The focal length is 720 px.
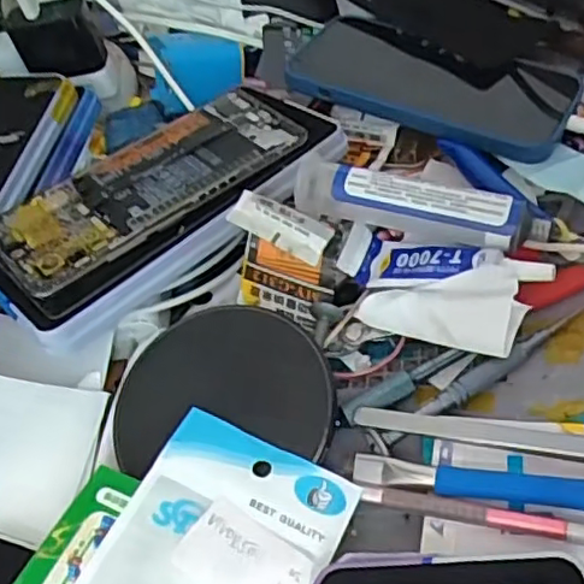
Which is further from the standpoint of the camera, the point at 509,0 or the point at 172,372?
the point at 509,0

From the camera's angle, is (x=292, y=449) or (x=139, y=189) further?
(x=139, y=189)

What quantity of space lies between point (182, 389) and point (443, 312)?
121mm

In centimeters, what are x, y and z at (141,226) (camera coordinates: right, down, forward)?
(-7.3, -3.1, 35.4)

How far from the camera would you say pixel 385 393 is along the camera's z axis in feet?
1.032

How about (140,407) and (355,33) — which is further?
(355,33)

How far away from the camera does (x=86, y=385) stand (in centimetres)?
34.4

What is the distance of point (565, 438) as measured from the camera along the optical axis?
27.4 cm

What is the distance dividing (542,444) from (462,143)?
17.8cm

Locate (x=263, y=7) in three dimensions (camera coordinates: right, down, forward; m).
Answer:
(-0.019, -0.189, 0.483)

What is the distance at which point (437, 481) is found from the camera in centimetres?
27.8

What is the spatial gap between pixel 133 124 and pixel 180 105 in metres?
0.058

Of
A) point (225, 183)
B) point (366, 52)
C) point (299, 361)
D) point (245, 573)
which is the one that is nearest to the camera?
point (245, 573)

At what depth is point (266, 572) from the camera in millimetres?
269

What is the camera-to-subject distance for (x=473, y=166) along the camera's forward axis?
375 millimetres

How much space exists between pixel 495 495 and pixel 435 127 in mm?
208

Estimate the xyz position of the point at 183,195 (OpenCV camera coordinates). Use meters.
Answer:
(-0.054, -0.048, 0.365)

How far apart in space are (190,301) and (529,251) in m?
0.166

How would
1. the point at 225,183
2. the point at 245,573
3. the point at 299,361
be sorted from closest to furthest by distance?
1. the point at 245,573
2. the point at 299,361
3. the point at 225,183

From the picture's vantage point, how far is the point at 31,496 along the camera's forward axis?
1.031 ft

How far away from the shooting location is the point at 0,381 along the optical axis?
336 millimetres

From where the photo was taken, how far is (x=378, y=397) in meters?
0.314

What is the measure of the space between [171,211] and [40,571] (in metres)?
0.171
